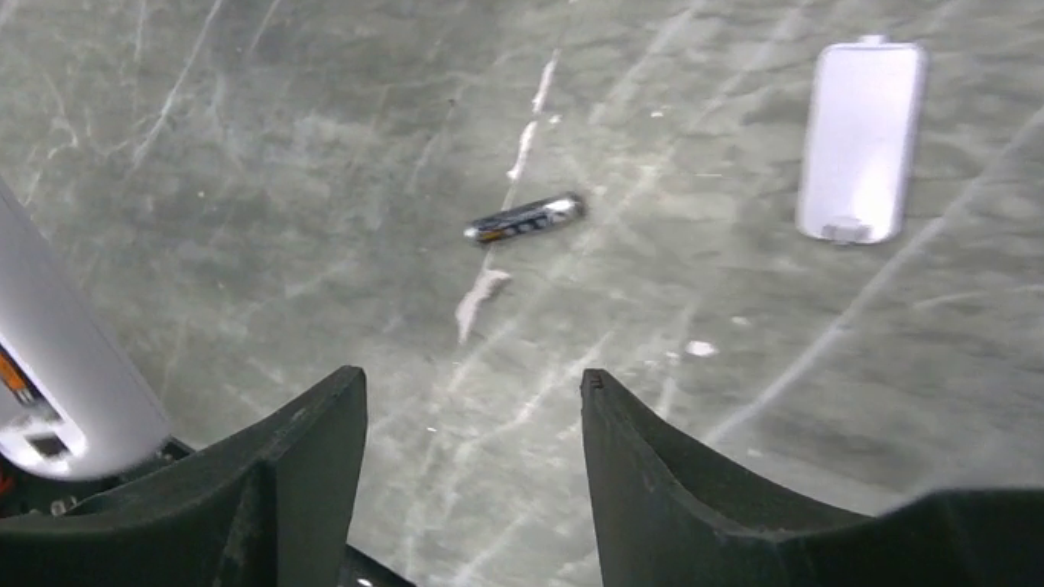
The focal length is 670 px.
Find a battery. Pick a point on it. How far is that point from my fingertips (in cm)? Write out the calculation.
Where the fingertips would meet: pixel (469, 380), depth ≈ 14.9 cm
Battery: pixel (543, 214), depth ≈ 23.7 cm
Forward = object depth - fingertip depth = 23.7 - 14.9 = 8.8 cm
Right of the fingertips ≈ 2.3 cm
Down from the fingertips ≈ -4.8 cm
Total distance = sqrt(forward^2 + right^2 + down^2) = sqrt(8.8^2 + 2.3^2 + (-4.8)^2) = 10.3 cm
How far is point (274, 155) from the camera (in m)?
0.293
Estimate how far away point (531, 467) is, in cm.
25.0
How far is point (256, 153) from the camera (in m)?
0.297
